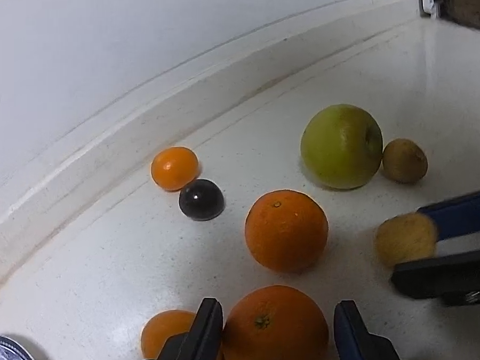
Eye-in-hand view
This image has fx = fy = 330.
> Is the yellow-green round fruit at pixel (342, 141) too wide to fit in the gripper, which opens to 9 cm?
No.
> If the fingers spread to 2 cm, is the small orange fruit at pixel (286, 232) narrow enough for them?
No.
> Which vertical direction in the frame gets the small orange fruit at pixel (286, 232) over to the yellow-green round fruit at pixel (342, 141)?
up
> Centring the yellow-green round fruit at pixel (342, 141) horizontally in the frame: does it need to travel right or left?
left
